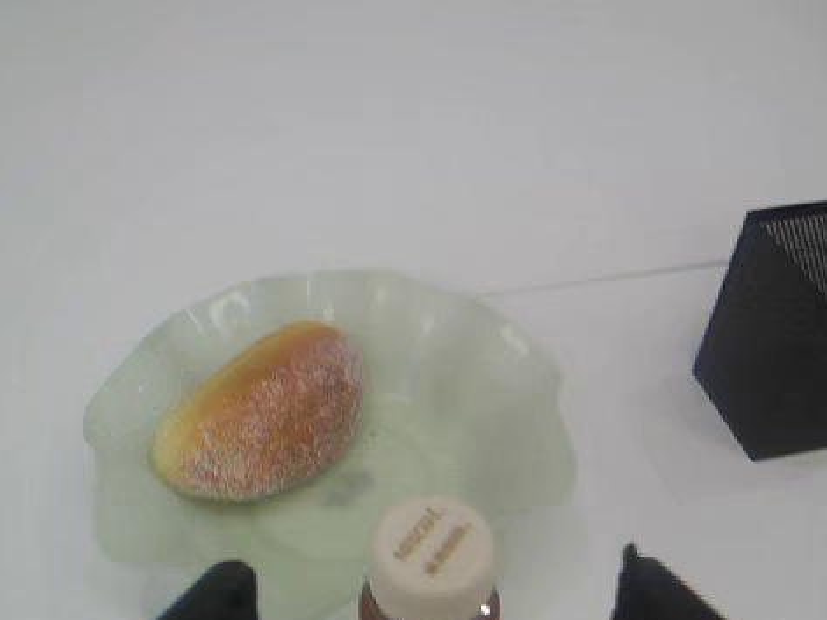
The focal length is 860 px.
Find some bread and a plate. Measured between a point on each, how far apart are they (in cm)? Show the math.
Bread: pixel (269, 422), depth ≈ 38.4 cm
Plate: pixel (460, 417), depth ≈ 44.1 cm
Offset in the image plane ≈ 8.8 cm
Depth offset = 44.1 - 38.4 = 5.7 cm
Distance = sqrt(offset in the image plane^2 + depth offset^2) = sqrt(8.8^2 + 5.7^2) = 10.5 cm
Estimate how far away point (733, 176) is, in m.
0.637
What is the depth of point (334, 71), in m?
0.744
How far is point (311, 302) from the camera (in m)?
0.458
